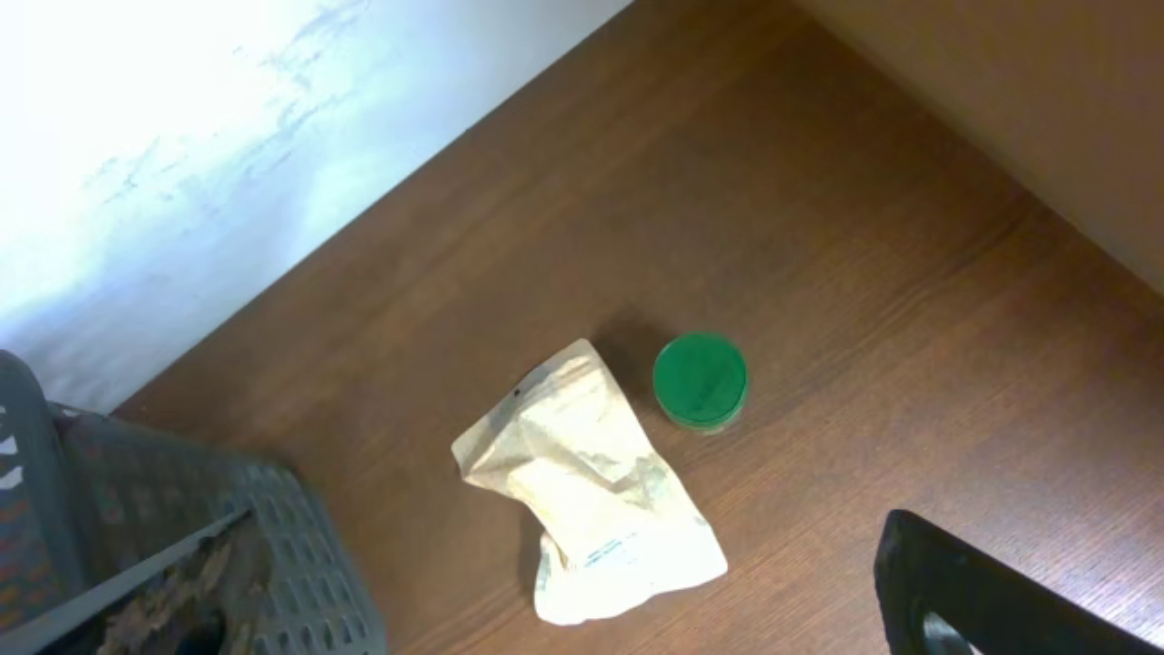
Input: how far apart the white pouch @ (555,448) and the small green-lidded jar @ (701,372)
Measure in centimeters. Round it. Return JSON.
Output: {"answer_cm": 13}
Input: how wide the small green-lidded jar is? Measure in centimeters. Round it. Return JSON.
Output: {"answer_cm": 6}
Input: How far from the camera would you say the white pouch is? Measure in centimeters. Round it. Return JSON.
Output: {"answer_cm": 47}
